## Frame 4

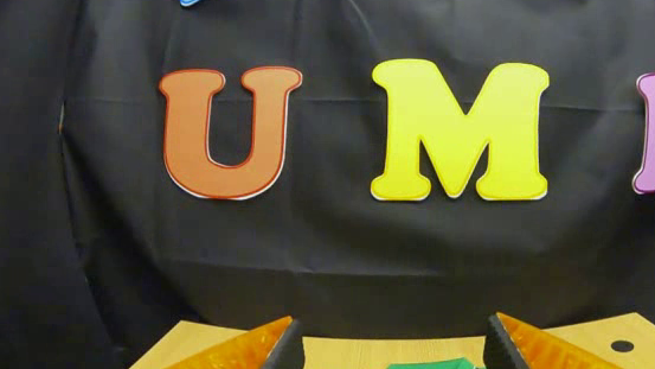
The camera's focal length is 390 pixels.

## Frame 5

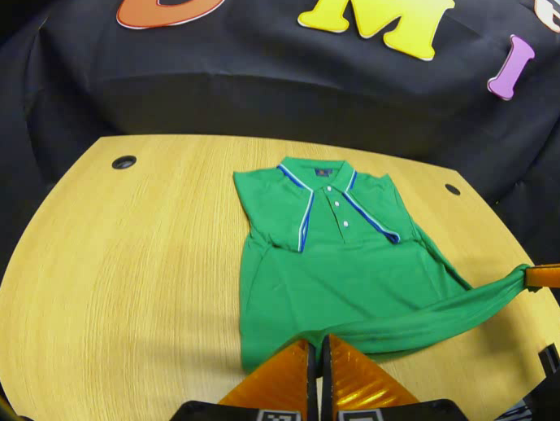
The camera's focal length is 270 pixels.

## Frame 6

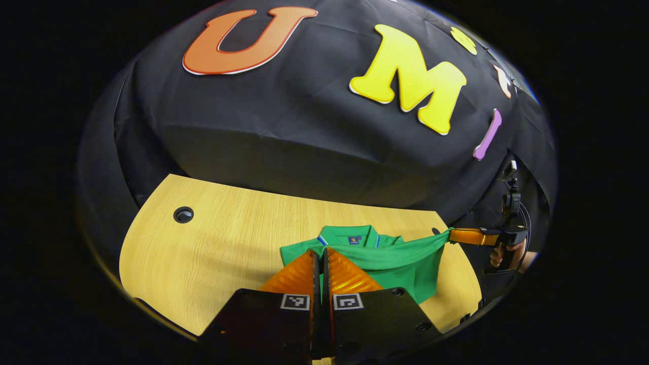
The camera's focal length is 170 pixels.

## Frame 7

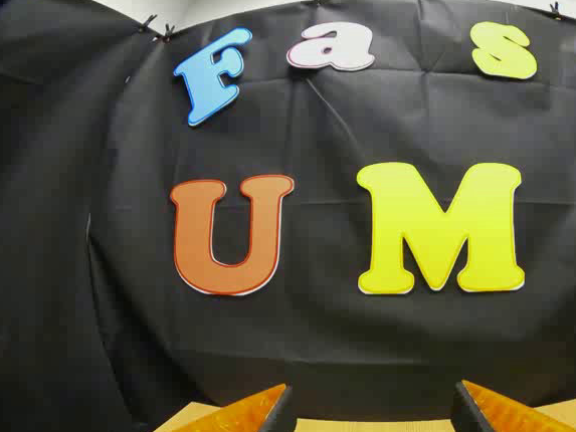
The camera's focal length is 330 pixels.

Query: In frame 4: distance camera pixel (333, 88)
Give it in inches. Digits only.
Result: 27.5
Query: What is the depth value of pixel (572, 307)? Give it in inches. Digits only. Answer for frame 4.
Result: 25.9
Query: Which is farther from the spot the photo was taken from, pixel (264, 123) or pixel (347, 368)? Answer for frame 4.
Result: pixel (264, 123)
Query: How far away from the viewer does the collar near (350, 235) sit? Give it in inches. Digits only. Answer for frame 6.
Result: 15.0
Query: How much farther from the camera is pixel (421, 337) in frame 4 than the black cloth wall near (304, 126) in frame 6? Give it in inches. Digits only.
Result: 15.3
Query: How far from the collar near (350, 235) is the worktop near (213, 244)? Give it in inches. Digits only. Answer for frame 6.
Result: 12.4
